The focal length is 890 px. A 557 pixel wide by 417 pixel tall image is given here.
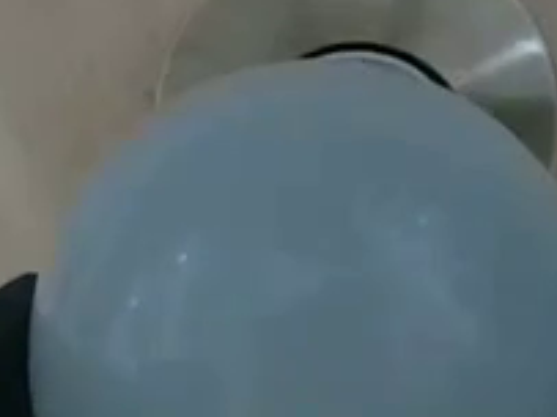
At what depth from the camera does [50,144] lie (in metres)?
0.233

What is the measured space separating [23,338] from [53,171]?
0.502 feet

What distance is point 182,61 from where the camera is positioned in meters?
0.224

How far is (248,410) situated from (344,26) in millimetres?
152

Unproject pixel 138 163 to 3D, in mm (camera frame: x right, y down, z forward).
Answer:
(-14, -5, 88)

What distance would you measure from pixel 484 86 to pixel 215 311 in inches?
5.98

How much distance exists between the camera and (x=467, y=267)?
8.2cm

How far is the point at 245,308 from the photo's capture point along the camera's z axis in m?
0.080

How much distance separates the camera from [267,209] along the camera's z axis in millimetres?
82

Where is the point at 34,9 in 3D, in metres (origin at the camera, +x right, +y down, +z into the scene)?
(-0.064, -0.052, 0.227)

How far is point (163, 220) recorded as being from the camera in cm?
8.3

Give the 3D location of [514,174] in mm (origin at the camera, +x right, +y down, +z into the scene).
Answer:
(23, -3, 89)

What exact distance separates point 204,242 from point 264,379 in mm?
13

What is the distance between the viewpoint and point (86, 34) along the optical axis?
0.744 ft

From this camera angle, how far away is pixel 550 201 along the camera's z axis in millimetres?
90

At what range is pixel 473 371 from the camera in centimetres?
8.1

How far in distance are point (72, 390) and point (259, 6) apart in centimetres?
15.3
